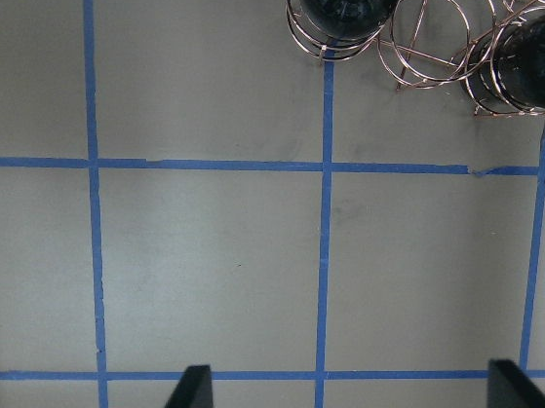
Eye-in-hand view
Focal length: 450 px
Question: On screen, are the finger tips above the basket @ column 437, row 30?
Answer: no

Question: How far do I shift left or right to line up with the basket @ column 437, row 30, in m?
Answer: 0.115m to the right

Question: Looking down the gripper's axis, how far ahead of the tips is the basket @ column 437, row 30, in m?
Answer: 0.324m

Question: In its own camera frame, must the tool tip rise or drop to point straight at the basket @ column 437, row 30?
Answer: up

